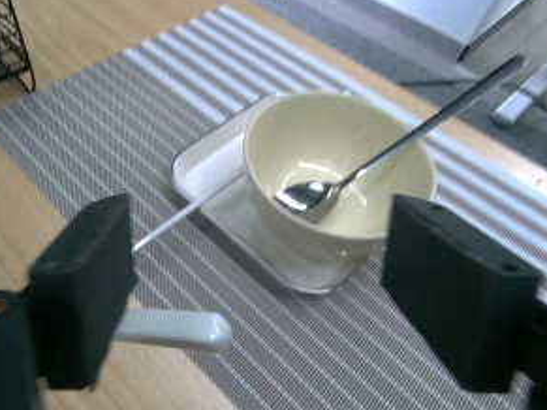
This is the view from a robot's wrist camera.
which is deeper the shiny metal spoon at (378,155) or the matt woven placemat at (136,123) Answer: matt woven placemat
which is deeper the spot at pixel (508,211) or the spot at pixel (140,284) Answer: spot at pixel (508,211)
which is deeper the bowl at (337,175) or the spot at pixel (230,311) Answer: bowl at (337,175)
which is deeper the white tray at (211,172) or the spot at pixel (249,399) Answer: white tray at (211,172)
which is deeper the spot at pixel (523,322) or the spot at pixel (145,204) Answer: spot at pixel (145,204)
